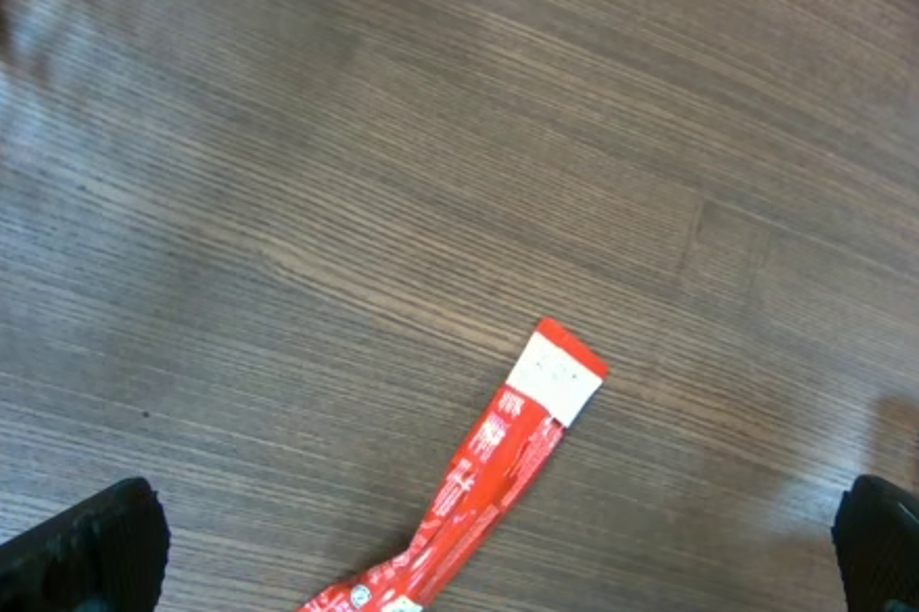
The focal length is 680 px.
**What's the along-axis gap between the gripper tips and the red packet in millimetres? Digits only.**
91

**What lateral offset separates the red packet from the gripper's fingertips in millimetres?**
left 50

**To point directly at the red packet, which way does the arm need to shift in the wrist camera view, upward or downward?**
down

